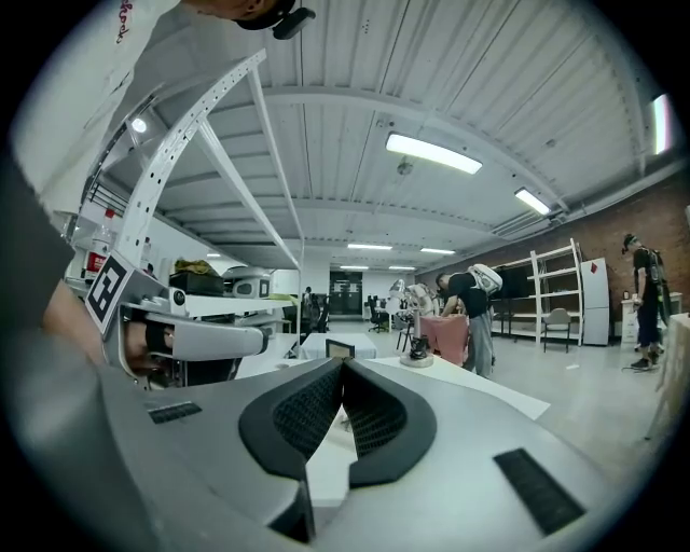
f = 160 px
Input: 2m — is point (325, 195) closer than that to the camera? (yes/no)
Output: no
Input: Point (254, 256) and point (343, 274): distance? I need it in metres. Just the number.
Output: 3.4
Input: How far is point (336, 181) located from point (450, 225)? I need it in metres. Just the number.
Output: 3.0
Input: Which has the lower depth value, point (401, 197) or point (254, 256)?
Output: point (254, 256)
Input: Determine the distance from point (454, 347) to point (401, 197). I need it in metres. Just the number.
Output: 2.6
